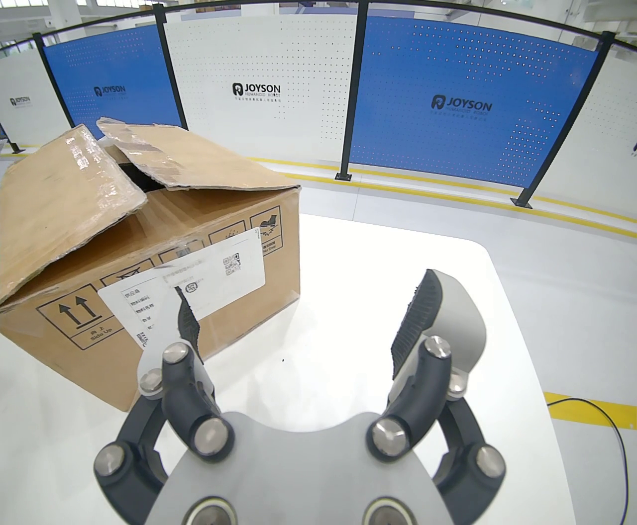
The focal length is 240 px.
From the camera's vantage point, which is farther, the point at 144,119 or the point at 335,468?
the point at 144,119

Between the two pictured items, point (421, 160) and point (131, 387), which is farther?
point (421, 160)

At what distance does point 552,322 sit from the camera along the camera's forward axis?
43.38 inches

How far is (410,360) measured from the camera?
0.267ft

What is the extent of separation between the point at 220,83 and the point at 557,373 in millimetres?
2723

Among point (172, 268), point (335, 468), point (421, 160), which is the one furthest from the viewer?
point (421, 160)

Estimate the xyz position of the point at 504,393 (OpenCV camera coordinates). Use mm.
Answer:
(202, 138, 245)

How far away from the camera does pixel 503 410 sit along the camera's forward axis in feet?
0.760

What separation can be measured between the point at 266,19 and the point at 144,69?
1.134 metres

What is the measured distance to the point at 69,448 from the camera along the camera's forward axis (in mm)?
203

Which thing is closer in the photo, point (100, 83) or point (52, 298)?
point (52, 298)

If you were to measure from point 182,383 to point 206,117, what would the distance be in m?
2.577

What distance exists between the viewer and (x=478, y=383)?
25.3 cm

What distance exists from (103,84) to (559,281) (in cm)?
379.6

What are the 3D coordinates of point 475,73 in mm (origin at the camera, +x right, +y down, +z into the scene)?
(1068, -1249, 1475)

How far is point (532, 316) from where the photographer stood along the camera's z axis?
112.3cm

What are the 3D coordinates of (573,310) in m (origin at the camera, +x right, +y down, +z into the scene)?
(1.347, 0.246, 1.161)

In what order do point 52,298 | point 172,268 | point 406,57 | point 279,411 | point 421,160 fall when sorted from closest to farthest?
point 52,298 → point 172,268 → point 279,411 → point 406,57 → point 421,160

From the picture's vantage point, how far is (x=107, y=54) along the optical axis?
1.811 m

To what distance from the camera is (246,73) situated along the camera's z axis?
178.7 cm

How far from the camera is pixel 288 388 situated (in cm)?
24.9

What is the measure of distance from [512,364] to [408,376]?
292 millimetres

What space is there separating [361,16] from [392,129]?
0.752 meters
